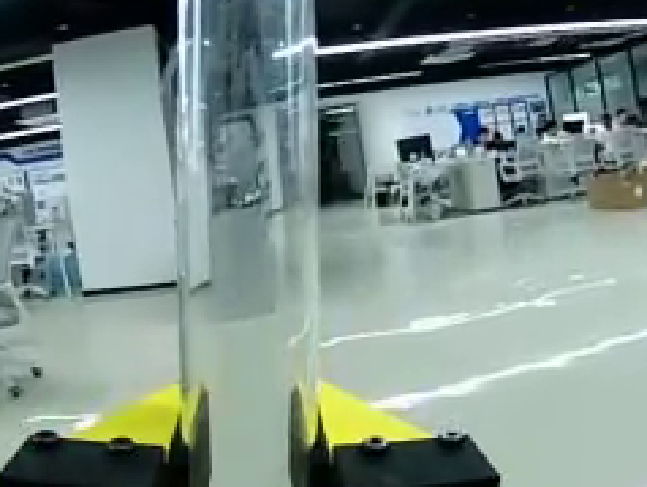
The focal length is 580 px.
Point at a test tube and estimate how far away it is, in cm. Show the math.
Pixel: (243, 61)
Edge pixels: (178, 267), (316, 267)
Span in the image = 316 - 178 = 138 px
Real span ≈ 2.2 cm
Distance from the camera = focal length × real span / span in the image = 580 × 2.2 / 138 = 9.2 cm
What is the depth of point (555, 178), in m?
5.483
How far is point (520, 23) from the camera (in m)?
5.100
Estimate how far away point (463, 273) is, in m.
3.829
